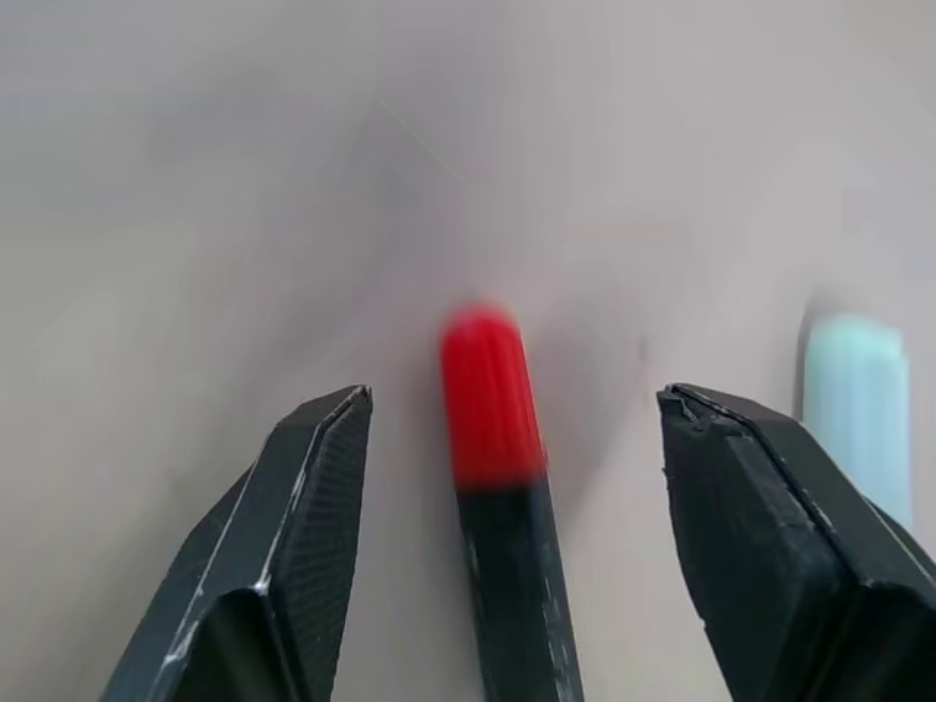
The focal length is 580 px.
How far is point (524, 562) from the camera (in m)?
0.11
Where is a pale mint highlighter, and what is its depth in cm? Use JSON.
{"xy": [859, 408], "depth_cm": 15.6}
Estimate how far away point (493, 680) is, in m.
0.11
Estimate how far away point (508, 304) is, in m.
0.13
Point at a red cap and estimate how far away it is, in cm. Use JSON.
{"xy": [484, 397], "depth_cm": 11.3}
